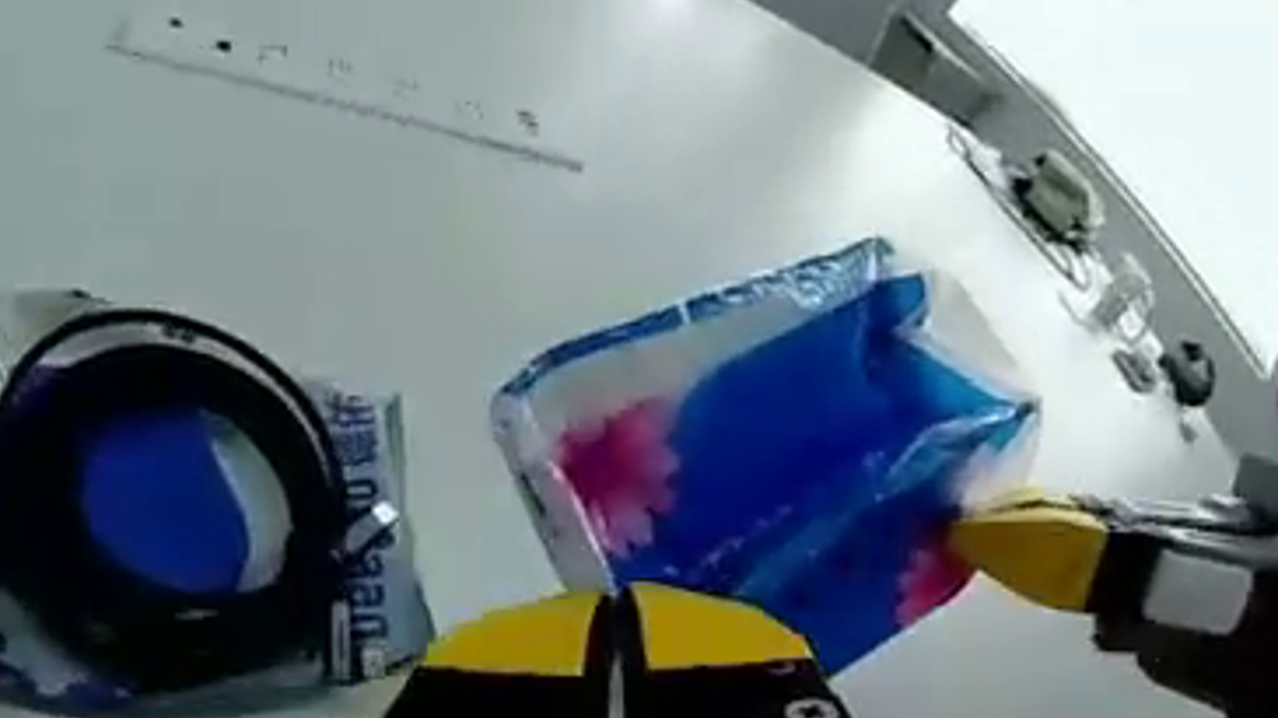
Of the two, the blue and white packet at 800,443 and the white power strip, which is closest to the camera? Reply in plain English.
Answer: The blue and white packet, by the look of it.
